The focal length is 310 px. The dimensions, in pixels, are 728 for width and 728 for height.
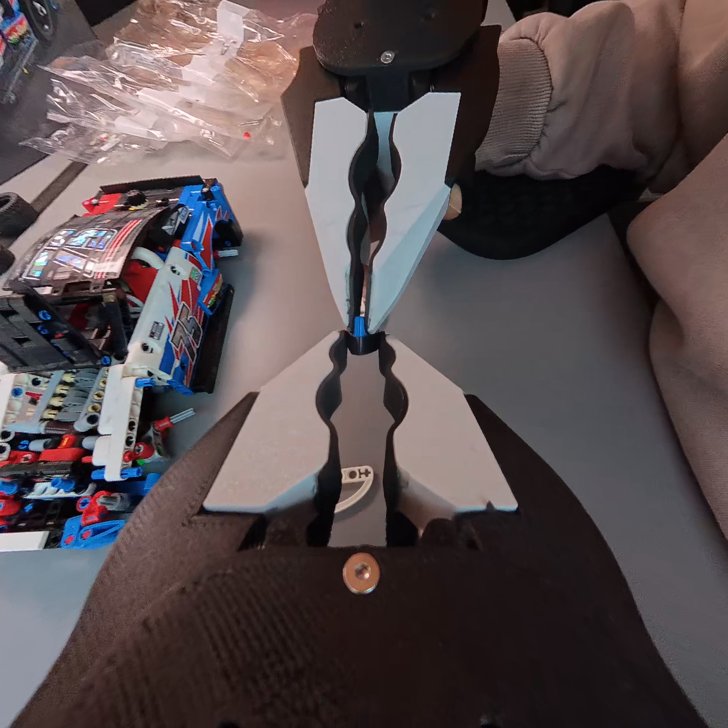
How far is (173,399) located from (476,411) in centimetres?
20.6

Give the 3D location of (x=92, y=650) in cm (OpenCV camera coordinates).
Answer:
(-4.0, 4.2, 4.5)

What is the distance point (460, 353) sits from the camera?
0.210m

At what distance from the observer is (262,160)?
0.360m

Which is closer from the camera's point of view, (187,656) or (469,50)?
(187,656)

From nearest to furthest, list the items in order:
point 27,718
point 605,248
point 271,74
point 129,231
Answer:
point 27,718 < point 129,231 < point 605,248 < point 271,74

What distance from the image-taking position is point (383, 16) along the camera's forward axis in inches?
5.15

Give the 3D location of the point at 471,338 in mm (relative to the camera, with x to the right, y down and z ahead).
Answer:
(76, -18, 215)

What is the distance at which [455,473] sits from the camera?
71 mm

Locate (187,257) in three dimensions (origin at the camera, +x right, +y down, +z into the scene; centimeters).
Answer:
(-12.8, -7.7, 22.2)

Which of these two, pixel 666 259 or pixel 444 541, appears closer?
pixel 444 541

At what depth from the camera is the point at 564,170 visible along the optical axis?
0.243 metres

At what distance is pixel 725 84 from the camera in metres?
0.184

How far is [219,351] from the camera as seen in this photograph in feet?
0.738

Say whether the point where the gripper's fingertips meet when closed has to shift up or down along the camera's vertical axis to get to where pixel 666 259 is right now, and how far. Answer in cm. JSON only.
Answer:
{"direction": "up", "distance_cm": 4.4}

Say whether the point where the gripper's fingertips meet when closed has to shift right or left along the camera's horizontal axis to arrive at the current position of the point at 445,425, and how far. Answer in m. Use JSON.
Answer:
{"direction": "right", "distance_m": 0.022}

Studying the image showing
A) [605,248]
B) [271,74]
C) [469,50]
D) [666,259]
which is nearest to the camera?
[469,50]

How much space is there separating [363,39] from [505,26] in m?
0.475

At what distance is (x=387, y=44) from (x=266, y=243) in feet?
0.616

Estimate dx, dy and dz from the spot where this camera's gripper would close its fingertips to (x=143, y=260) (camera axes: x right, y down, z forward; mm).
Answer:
(-146, -54, 49)

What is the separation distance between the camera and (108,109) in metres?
0.384

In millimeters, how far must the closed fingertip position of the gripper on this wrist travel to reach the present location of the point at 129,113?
480

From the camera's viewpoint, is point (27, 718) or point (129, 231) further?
point (129, 231)

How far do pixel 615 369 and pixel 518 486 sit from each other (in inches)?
7.08

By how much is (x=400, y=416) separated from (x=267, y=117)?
43.1 cm

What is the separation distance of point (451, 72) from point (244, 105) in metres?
0.347

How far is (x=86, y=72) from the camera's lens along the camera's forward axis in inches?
13.02
